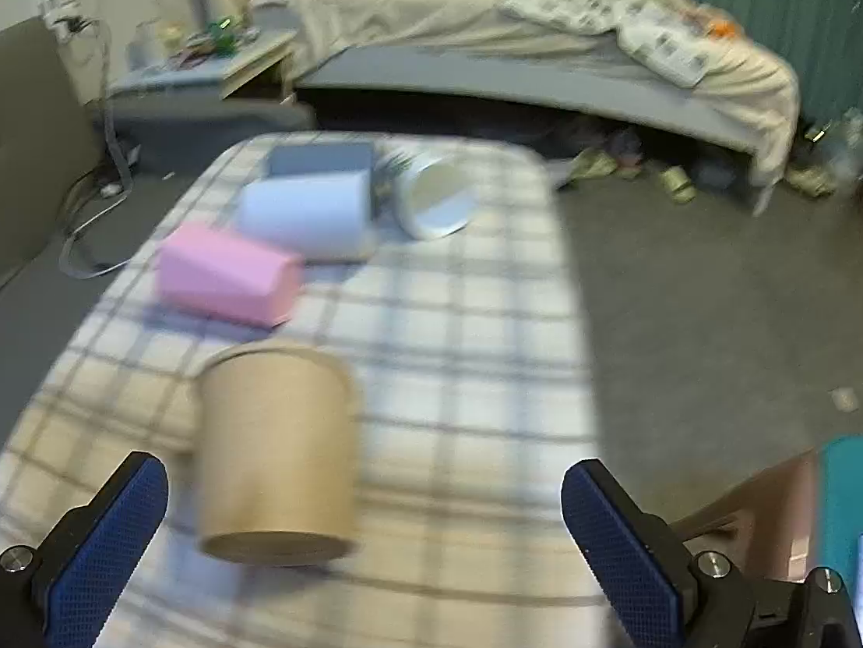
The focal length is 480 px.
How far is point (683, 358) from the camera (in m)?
0.948
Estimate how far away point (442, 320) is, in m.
0.349
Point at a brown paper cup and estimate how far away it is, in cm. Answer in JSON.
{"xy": [278, 435], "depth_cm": 19.7}
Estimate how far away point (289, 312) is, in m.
0.353
